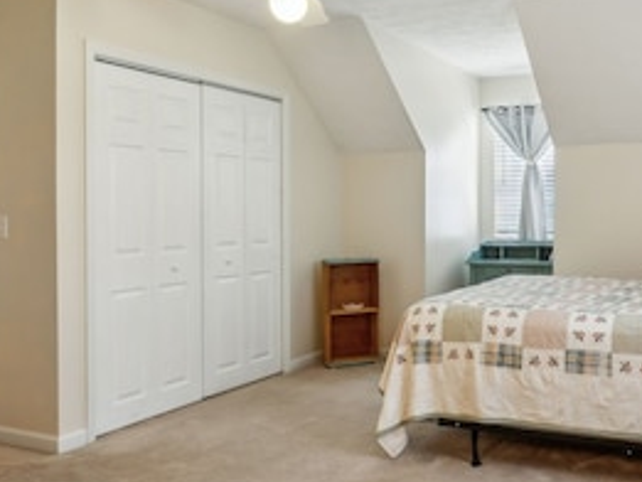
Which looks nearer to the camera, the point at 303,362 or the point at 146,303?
the point at 146,303

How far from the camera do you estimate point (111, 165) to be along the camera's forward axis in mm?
4137

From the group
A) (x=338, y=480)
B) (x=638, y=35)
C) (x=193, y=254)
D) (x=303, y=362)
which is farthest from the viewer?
(x=303, y=362)

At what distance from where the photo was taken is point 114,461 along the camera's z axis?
3702 millimetres

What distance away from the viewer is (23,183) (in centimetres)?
400

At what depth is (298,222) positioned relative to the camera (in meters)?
5.57

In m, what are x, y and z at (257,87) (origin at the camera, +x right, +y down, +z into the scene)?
(-0.40, -1.07, 5.04)

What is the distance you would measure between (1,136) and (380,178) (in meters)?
2.71

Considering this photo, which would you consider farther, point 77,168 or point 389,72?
point 389,72

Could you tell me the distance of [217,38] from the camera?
4.74 metres

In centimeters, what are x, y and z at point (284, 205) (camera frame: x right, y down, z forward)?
(-22, -27, 536)

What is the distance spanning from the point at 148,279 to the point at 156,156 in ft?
2.33

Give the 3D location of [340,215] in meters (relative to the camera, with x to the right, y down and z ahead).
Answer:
(0.21, -0.22, 6.00)

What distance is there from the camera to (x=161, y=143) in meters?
4.41

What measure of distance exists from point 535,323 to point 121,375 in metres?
2.34

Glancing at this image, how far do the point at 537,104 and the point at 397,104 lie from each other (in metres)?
1.55

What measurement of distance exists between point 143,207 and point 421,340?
73.4 inches

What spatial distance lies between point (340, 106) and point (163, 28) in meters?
1.55

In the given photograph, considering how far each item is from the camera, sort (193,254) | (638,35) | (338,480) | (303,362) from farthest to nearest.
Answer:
(303,362) → (193,254) → (638,35) → (338,480)

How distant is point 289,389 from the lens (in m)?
4.90

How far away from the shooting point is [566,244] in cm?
489

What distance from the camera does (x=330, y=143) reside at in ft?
19.3

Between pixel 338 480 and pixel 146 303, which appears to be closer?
pixel 338 480
